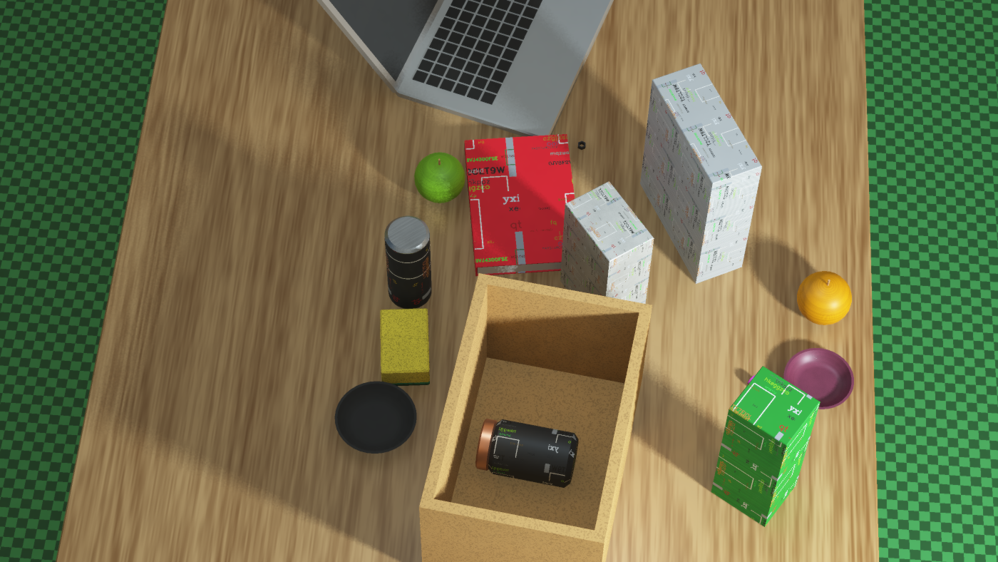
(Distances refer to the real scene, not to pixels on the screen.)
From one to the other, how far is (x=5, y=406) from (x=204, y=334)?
0.988m

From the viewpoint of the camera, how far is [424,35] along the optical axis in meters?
2.759

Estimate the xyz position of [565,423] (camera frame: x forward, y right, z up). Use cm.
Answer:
(246.9, 7.9, -16.8)

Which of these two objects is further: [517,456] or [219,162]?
[219,162]

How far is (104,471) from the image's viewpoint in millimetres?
2434

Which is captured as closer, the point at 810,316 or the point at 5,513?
the point at 810,316

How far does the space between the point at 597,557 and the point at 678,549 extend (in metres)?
0.180

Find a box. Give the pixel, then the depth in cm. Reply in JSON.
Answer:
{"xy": [605, 247], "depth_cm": 240.0}

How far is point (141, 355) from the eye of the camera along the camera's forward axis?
8.254 ft

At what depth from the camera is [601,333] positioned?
241.1cm

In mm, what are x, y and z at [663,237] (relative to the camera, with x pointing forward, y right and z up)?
(2612, 205, 55)

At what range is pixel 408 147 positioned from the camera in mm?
2681

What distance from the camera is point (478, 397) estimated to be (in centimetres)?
248.6

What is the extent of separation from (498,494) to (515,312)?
212 mm

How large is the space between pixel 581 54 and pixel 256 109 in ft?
1.409

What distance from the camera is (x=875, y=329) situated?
3493mm

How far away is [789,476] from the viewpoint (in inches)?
92.69

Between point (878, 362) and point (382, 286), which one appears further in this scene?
point (878, 362)

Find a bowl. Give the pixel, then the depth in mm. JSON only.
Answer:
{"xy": [376, 417], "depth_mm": 2469}
